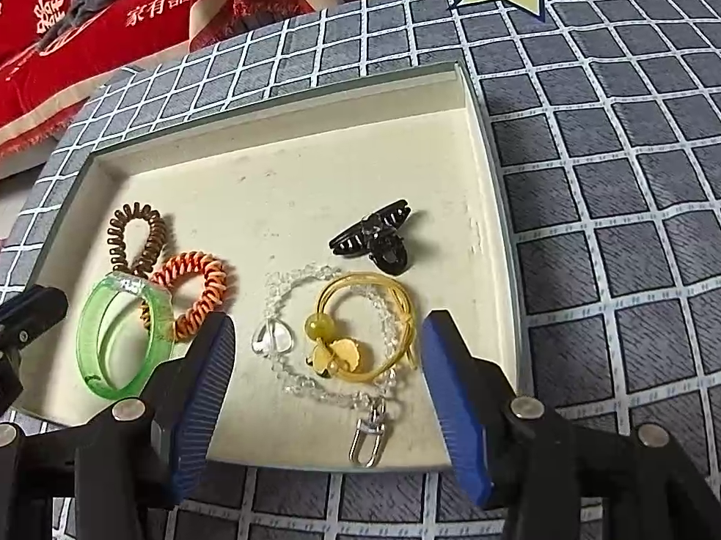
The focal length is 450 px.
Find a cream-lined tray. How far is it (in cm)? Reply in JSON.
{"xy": [254, 187], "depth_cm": 28.0}
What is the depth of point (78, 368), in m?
0.221
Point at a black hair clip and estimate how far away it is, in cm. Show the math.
Pixel: (375, 236)
Endpoints: (338, 234), (401, 237)
Size in the image = √((401 - 338)² + (237 - 234)²) = 63 px
True size ≈ 3.0 cm
Distance = focal length × true size / size in the image = 450 × 3.0 / 63 = 21.4 cm
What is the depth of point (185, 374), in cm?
9.1
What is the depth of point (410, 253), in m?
0.215
